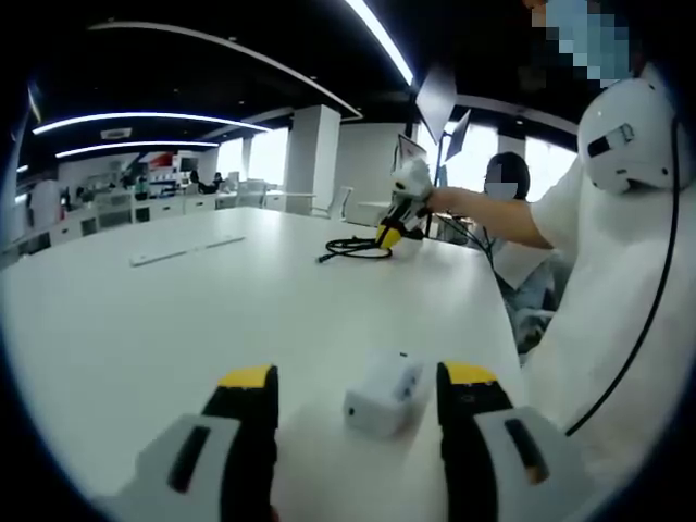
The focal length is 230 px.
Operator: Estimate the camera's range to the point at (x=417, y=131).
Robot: About 4.07 metres.
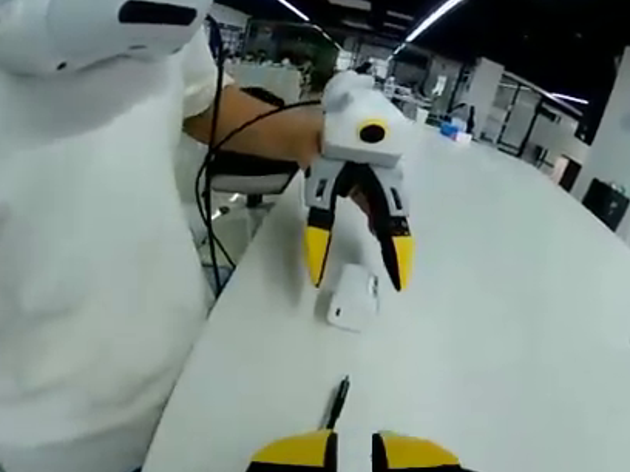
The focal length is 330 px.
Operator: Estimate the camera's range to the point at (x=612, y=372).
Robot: About 0.25 metres.
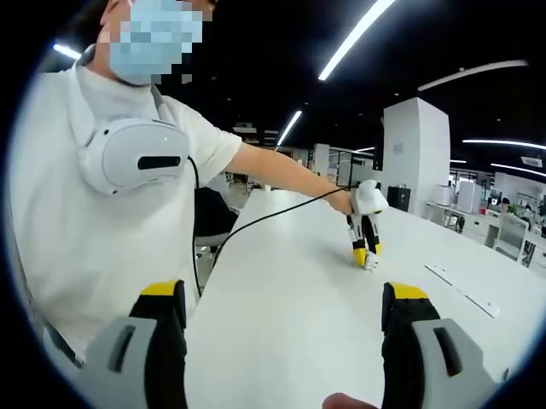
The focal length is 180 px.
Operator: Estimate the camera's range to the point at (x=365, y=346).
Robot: About 0.18 metres.
